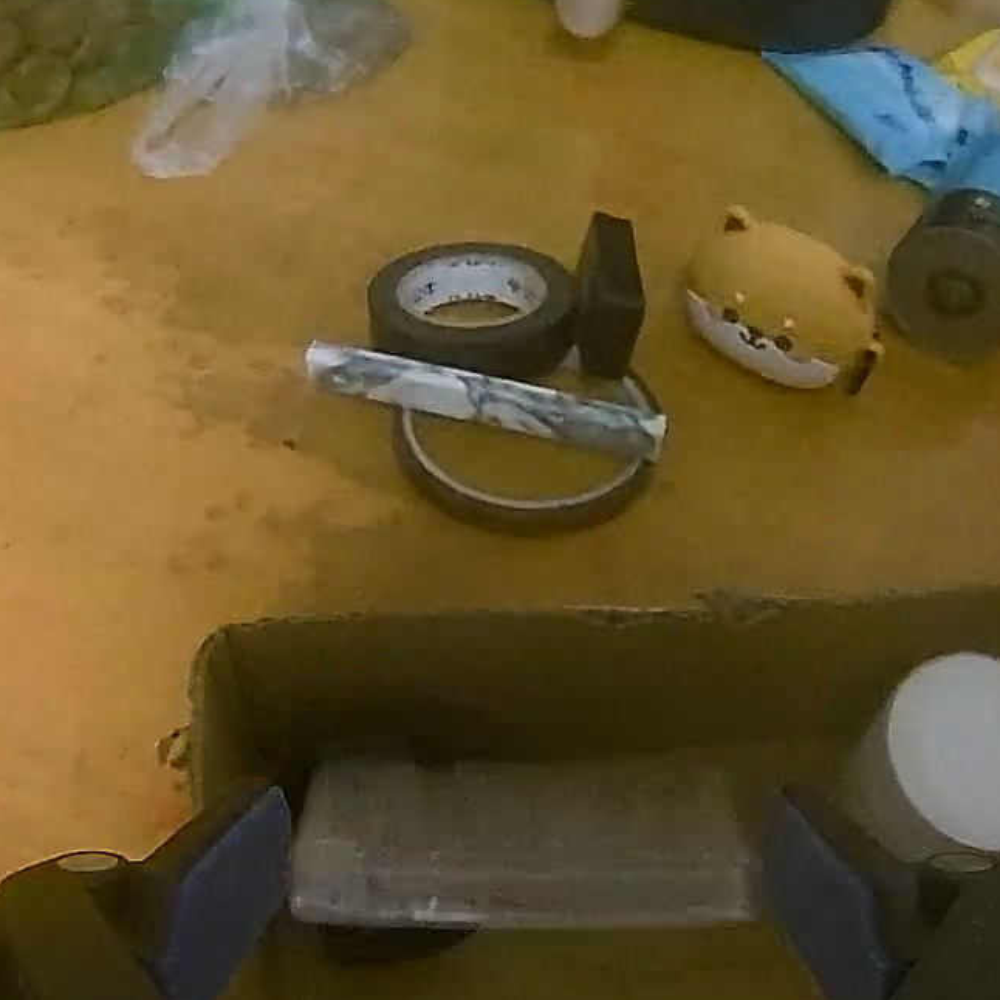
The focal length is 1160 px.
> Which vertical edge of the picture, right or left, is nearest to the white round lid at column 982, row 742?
right
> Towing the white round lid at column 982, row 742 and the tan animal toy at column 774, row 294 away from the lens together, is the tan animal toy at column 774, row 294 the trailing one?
no
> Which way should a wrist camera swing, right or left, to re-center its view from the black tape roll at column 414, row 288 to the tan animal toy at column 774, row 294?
right
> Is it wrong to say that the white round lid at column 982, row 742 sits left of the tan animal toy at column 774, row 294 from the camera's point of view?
yes
